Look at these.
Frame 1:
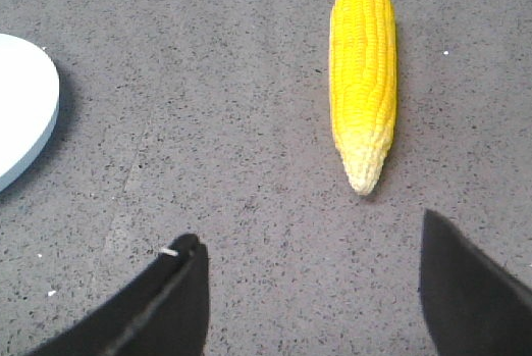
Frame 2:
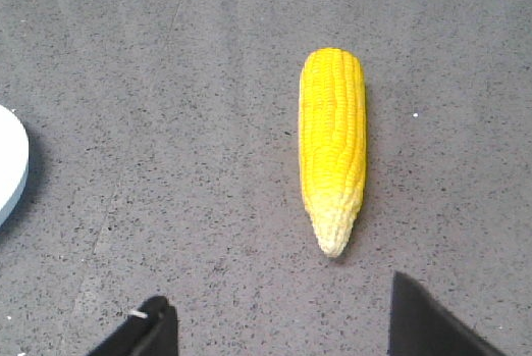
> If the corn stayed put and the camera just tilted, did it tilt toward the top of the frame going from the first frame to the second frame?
Yes
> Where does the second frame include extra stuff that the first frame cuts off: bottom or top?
Top
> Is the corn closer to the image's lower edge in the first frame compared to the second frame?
No
